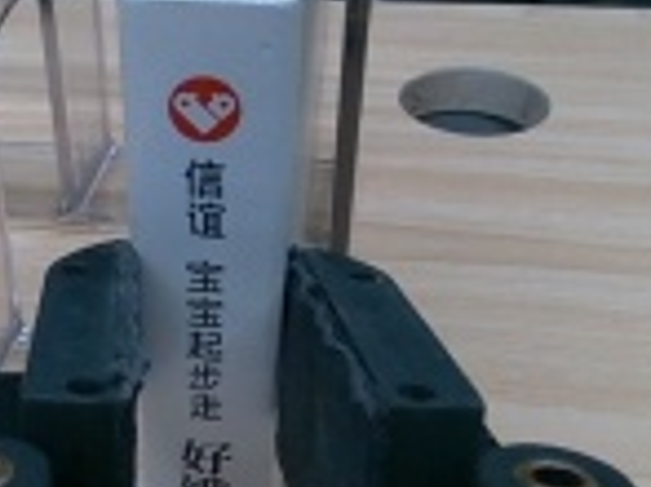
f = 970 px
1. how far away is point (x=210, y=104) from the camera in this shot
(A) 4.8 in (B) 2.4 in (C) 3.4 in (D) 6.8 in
C
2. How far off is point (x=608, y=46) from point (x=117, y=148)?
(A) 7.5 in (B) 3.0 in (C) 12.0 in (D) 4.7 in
A
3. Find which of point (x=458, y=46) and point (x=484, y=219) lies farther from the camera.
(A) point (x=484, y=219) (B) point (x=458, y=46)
B
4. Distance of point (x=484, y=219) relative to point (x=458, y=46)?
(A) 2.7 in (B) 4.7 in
B
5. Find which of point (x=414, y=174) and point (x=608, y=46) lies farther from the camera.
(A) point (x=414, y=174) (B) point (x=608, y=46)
B
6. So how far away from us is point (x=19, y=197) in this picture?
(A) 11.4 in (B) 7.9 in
A
